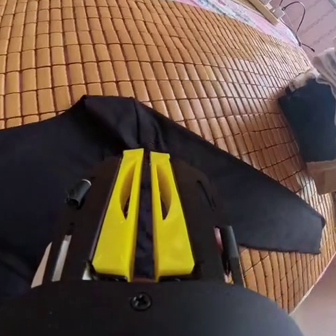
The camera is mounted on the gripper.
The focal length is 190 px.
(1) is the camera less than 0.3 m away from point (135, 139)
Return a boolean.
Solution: true
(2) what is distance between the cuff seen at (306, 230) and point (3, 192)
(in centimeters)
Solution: 52.6
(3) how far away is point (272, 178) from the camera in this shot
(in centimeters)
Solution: 32.8
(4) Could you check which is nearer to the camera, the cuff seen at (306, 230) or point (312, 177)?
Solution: cuff seen at (306, 230)
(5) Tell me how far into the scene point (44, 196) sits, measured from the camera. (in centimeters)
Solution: 16.5
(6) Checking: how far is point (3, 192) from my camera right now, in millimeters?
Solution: 148
